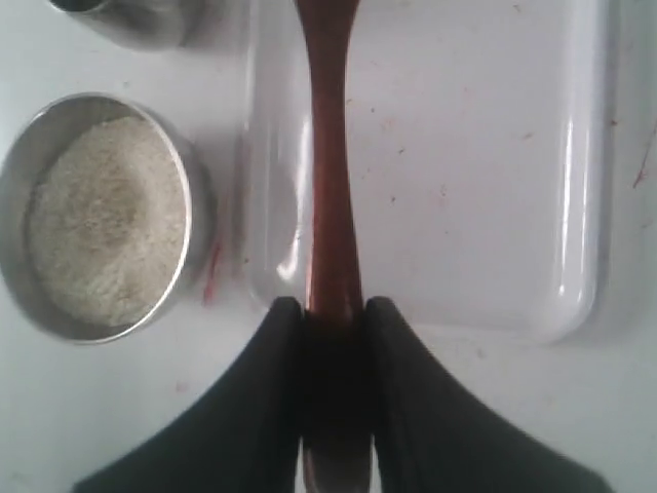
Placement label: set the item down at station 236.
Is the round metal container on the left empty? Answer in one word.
No
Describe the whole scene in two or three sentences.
A black gripper holds a long, glossy reddish-brown utensil above a pale surface. Beneath it is a white rectangular tray with small reddish marks, and to the left is a round metal container filled with a pale, grainy material. Part of another metal container shows at the top left.
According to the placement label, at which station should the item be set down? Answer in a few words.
Station 236
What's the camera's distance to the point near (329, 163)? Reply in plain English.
The camera is separated from the point near (329, 163) by 11.6 cm.
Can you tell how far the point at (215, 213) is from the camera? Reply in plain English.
The z-distance from the camera to the point at (215, 213) is 33.8 cm.
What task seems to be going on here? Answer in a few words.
Handling a reddish-brown utensil
